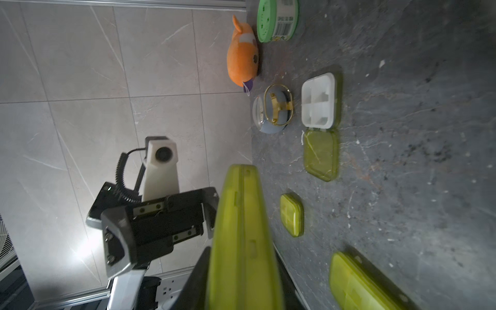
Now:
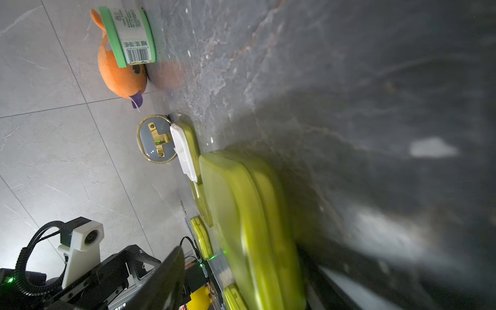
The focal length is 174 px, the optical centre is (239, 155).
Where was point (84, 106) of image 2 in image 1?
[198, 96]
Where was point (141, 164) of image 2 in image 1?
[225, 153]
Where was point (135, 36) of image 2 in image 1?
[287, 12]
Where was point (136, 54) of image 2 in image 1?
[282, 27]
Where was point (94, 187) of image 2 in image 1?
[188, 164]
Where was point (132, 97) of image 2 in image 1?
[245, 83]
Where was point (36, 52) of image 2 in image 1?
[180, 53]
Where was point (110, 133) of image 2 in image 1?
[210, 120]
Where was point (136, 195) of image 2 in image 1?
[215, 180]
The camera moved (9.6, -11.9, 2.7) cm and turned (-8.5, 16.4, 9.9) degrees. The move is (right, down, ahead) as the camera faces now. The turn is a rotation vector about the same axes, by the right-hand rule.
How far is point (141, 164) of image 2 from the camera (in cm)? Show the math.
Same point in image 1: (225, 153)
Lens distortion: small
Corrected for the turn = (225, 153) rotated by (8.5, -16.4, -9.9) degrees = (169, 133)
Shift in y = 133 - 164 = -31 px
Pixels from centre = 133 - 155 = -22 px
Depth = (focal length * move down - pixels from centre * move ahead) / shift = (174 * (-11.9) - (-22) * 2.7) / (-31) = (-2070.6 - (-59.4)) / (-31) = -2011.2 / (-31) = 64.9 cm
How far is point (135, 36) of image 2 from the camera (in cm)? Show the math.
Same point in image 1: (287, 12)
Lens distortion: small, but non-square pixels can throw off triangulation
Depth by eye: about 22.9 cm
